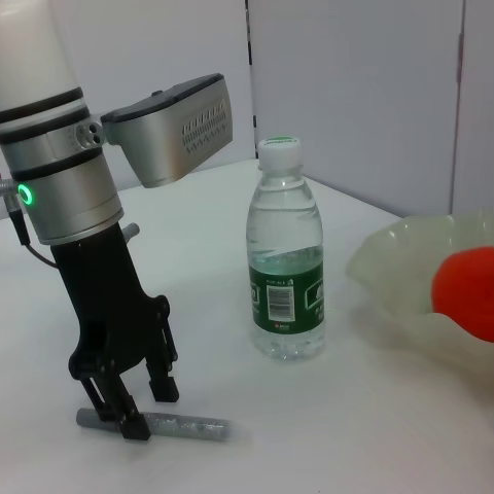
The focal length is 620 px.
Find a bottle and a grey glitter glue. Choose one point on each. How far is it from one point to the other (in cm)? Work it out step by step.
Bottle: pixel (284, 270), depth ≈ 47.3 cm
Grey glitter glue: pixel (193, 426), depth ≈ 43.7 cm
Offset in the image plane ≈ 12.8 cm
Depth offset = 47.3 - 43.7 = 3.6 cm
Total distance = √(offset in the image plane² + depth offset²) = √(12.8² + 3.6²) = 13.3 cm
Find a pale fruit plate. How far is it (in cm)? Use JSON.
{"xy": [392, 270], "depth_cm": 57.2}
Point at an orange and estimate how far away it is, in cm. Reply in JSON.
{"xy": [485, 291], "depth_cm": 48.3}
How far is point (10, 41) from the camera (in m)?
0.325
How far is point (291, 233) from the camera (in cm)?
46.6
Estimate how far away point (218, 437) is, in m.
0.434
